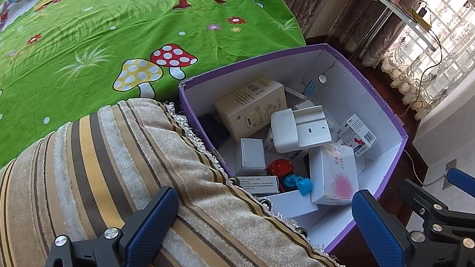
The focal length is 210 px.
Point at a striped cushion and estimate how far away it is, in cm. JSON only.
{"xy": [95, 166], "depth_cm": 9.3}
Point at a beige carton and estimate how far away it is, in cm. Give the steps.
Location: (249, 105)
Edges: (224, 124), (284, 89)
Apparent size = √((284 - 224)² + (124 - 89)²) = 69 px
Actual size ≈ 10.1 cm
Depth = focal length × actual size / apparent size = 210 × 10.1 / 69 = 30.7 cm
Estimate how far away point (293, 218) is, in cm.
27.4
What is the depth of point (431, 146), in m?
1.153
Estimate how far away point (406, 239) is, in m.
0.059
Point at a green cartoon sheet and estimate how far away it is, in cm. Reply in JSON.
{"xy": [113, 27], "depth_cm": 24.6}
